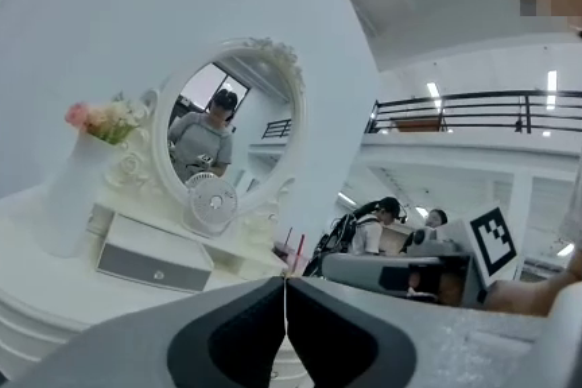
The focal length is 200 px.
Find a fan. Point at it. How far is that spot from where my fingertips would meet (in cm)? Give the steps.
Where the fingertips would meet: at (299, 271), depth ≈ 11.0 cm
Fan: at (210, 208), depth ≈ 59.3 cm
Forward = object depth - fingertip depth = 59.3 - 11.0 = 48.3 cm
Right of the fingertips ≈ -23.5 cm
Down from the fingertips ≈ 3.9 cm
Straight-line distance = √(forward² + right² + down²) = √(48.3² + (-23.5)² + 3.9²) = 53.9 cm
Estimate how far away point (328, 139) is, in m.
0.951
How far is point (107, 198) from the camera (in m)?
0.434
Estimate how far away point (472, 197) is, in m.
2.961
